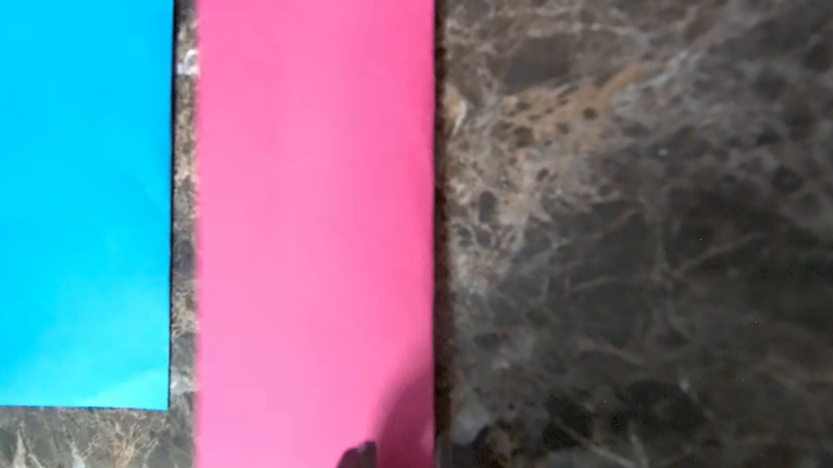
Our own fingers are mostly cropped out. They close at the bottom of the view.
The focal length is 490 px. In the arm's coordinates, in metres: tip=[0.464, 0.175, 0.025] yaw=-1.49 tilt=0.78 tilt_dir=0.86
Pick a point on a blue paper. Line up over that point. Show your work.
Blue paper: pixel (70, 117)
Where the gripper would land: (420, 452)
Gap right in the picture ≈ -0.114 m
Gap up in the picture ≈ 0.072 m
Picture right, in the arm's axes = (cos(yaw), sin(yaw)) = (cos(-1.49), sin(-1.49)) = (0.081, -0.997)
Picture up, in the arm's axes = (-sin(yaw), cos(yaw)) = (0.997, 0.081)
Move = gap right × picture right + gap up × picture up = -0.114 × (0.081, -0.997) + 0.072 × (0.997, 0.081) = (0.063, 0.119) m
New position = tip + move = (0.464, 0.175) + (0.063, 0.119) = (0.527, 0.294) m
Distance to move = √(0.063² + 0.119²) = 0.135 m
Already lined up (within 0.02 m)? 0.135 ≥ 0.02, so no
